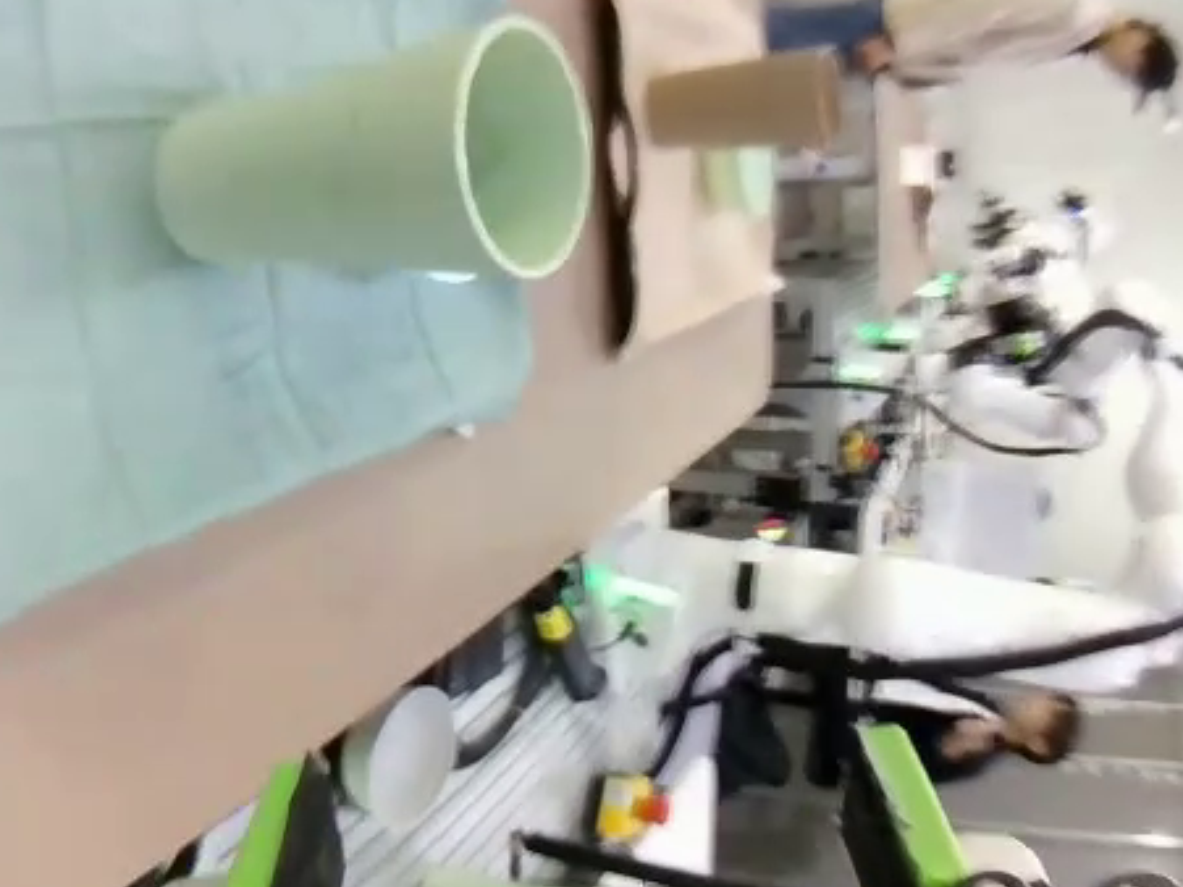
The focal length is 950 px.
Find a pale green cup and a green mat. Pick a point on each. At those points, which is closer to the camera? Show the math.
Pale green cup: pixel (381, 150), depth: about 28.7 cm
Green mat: pixel (80, 324), depth: about 33.5 cm
Depths: 28.7 < 33.5
Answer: pale green cup
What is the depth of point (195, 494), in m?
0.375
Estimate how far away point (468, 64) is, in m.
0.271
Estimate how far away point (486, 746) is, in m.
0.923
